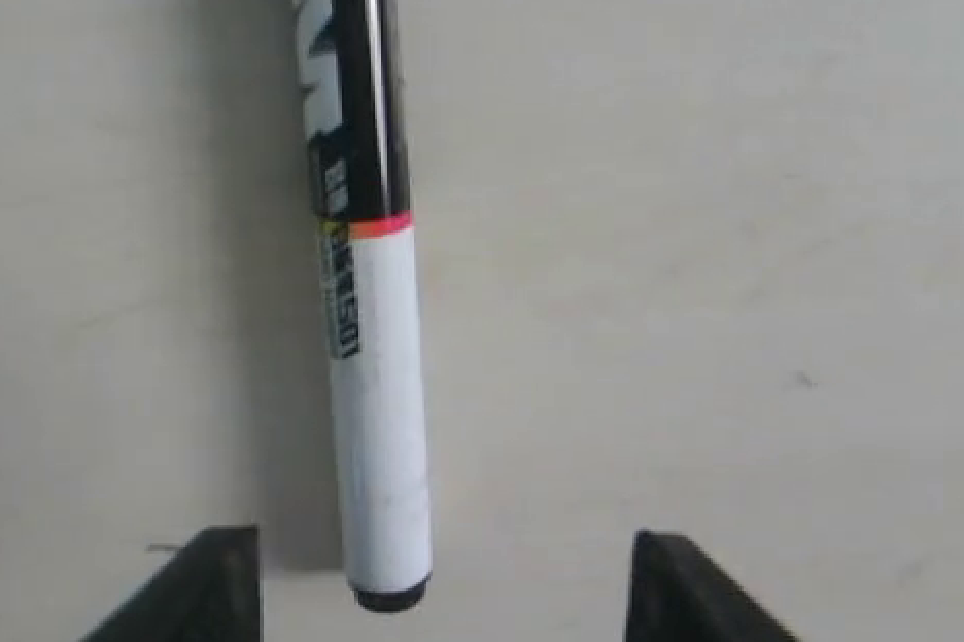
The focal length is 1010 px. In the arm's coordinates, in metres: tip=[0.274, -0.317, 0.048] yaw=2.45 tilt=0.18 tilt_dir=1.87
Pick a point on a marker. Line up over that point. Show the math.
Marker: at (380, 422)
Spot straight below the gripper: (414, 417)
Error right in the picture ≈ -0.005 m
Error up in the picture ≈ 0.000 m
Picture right, in the arm's axes = (cos(yaw), sin(yaw)) = (cos(2.45), sin(2.45)) = (-0.770, 0.638)
Picture up, in the arm's axes = (-sin(yaw), cos(yaw)) = (-0.638, -0.770)
Move = error right · picture right + error up · picture up = -0.005 · (-0.770, 0.638) + 0.000 · (-0.638, -0.770) = (0.004, -0.003) m
New position = tip + move = (0.274, -0.317) + (0.004, -0.003) = (0.278, -0.320) m
Distance to move = √(0.004² + (-0.003)²) = 0.005 m
Lined up before the move (within 0.02 m)? 0.005 < 0.02, so yes
